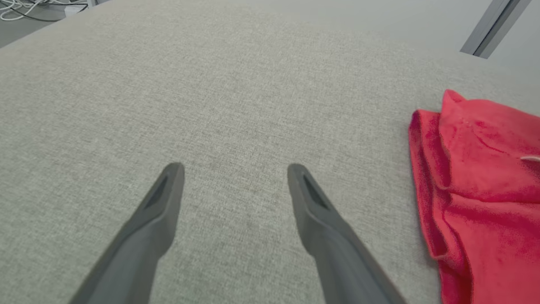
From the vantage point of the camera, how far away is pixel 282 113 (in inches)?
8.18

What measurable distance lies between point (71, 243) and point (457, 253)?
0.629 ft

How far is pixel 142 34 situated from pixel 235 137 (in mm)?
183

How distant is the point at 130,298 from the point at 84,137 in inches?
5.79

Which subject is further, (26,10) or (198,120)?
(26,10)

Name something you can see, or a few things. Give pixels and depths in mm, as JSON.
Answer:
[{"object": "garment", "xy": [504, 221], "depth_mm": 152}]

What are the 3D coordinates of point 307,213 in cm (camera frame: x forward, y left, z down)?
(8.4, -1.1, 1.8)

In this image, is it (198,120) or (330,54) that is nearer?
(198,120)

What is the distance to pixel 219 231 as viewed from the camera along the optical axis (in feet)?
0.465

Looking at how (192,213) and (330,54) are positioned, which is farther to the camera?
(330,54)

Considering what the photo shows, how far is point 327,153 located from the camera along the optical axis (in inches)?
7.35

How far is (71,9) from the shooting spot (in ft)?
3.544

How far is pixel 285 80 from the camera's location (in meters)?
0.240

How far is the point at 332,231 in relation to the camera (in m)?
0.076

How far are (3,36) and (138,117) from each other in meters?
1.264

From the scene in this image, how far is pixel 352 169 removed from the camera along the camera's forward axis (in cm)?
18.0

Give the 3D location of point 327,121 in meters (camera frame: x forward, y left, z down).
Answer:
(0.208, -0.043, -0.023)

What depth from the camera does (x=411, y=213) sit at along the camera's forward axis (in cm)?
16.4
